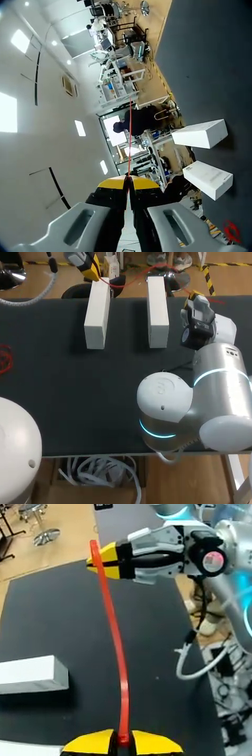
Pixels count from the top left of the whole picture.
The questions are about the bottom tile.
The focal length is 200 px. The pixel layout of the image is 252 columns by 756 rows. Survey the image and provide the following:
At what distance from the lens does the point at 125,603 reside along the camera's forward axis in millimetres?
671

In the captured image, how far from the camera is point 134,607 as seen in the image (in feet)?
2.17

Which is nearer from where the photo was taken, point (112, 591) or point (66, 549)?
point (112, 591)

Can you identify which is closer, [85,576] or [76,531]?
[85,576]

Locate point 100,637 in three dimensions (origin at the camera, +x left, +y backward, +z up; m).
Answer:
(0.077, -0.614, -0.022)

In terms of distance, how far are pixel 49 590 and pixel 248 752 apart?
1.39 metres

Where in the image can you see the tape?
(119, 649)

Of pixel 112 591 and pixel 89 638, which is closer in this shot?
pixel 89 638

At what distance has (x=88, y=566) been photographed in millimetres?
275

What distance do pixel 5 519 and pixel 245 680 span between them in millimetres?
3353

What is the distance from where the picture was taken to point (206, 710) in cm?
48.2

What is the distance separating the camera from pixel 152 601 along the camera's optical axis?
66.6cm

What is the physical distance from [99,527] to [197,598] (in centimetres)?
105.7

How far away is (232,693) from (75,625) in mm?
1031

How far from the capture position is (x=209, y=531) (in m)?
0.25

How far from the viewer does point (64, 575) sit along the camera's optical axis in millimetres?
769

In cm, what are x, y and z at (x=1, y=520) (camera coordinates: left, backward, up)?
(241.4, -294.8, 220.5)

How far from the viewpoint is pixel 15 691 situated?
0.53 metres
